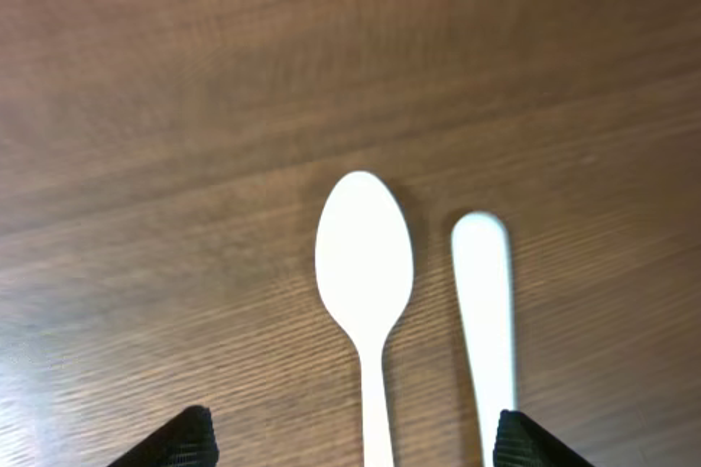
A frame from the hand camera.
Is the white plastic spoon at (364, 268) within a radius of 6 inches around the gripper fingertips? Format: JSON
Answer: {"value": true}
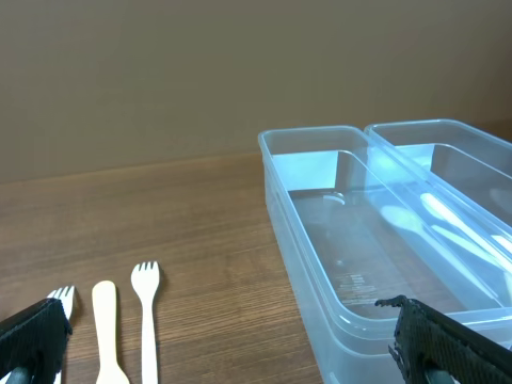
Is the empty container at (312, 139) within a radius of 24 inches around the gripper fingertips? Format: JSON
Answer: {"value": true}
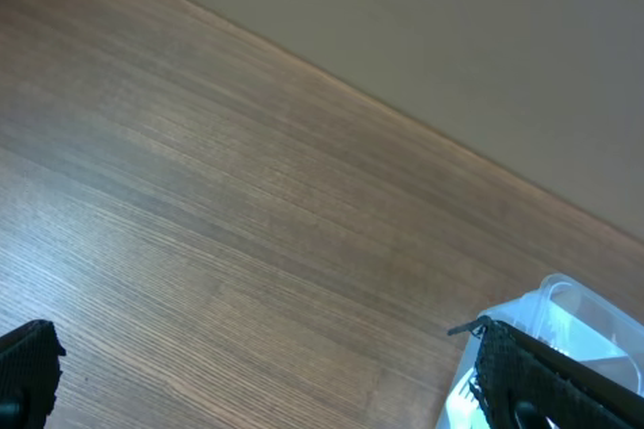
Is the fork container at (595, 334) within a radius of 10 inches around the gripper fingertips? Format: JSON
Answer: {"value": false}
